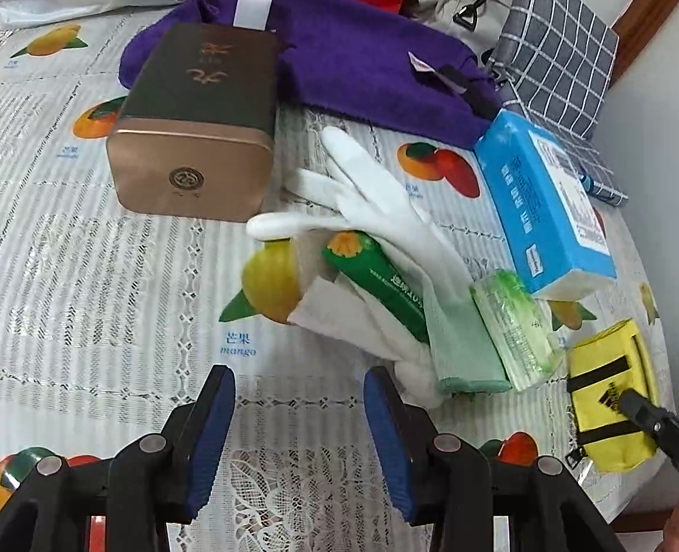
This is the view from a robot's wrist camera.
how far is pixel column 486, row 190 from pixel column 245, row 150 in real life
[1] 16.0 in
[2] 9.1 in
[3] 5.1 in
2
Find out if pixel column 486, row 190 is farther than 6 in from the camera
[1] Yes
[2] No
1
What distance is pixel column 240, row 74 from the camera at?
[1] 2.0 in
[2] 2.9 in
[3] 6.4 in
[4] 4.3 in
3
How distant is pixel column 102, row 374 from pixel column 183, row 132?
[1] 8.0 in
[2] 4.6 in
2
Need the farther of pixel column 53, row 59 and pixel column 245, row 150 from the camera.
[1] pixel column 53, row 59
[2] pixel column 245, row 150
1
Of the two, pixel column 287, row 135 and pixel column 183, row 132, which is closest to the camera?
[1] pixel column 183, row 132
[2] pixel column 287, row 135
1
